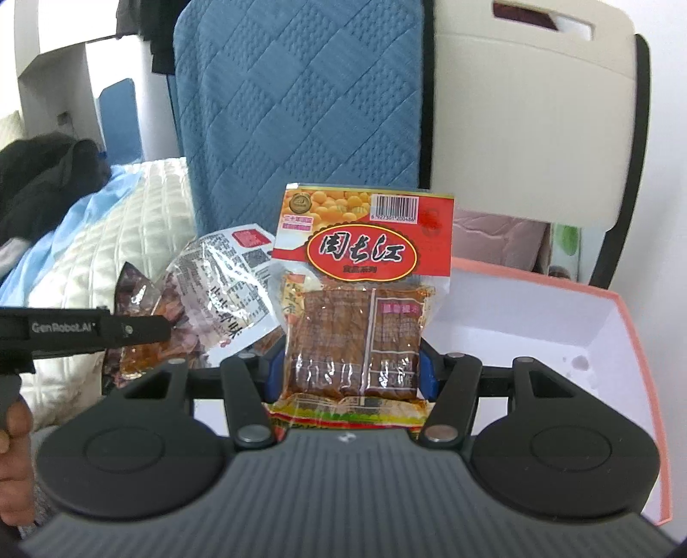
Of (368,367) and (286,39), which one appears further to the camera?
(286,39)

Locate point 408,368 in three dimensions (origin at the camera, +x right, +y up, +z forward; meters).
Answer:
(0.020, -0.030, 0.108)

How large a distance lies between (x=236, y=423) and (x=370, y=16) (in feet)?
1.222

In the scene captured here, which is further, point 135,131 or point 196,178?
point 135,131

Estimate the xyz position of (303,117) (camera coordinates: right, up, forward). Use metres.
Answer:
(-0.058, 0.206, 0.358)

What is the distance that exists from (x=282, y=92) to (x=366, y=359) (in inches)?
14.07

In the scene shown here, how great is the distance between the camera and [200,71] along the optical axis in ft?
1.083

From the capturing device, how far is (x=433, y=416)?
0.066 metres

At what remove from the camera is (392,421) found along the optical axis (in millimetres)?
98

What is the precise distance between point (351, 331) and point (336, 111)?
32.1cm

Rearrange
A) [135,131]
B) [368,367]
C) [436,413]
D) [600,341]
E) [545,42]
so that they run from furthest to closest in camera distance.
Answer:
1. [135,131]
2. [600,341]
3. [545,42]
4. [368,367]
5. [436,413]

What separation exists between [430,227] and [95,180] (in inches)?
31.19

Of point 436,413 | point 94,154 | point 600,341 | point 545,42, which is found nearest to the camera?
point 436,413

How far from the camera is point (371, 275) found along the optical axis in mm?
120

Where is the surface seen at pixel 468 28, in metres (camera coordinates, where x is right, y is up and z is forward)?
(0.137, 0.294, 0.263)

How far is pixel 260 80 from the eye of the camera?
33.0 centimetres

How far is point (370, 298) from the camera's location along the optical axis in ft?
0.386

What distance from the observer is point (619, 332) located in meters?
0.317

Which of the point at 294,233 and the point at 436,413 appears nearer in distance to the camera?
the point at 436,413

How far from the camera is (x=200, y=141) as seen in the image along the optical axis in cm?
40.3

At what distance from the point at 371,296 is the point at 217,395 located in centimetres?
6.4

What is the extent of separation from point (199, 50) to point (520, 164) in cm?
46.0

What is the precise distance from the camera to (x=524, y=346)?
1.314 ft
